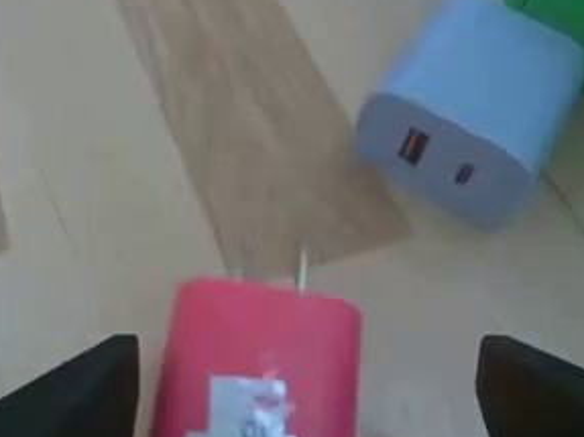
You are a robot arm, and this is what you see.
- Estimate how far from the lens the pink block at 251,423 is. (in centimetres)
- 9.9 centimeters.
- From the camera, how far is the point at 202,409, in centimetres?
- 9.9 centimeters.
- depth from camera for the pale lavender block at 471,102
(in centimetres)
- 15.1 centimeters.
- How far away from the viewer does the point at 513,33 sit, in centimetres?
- 16.5 centimeters.
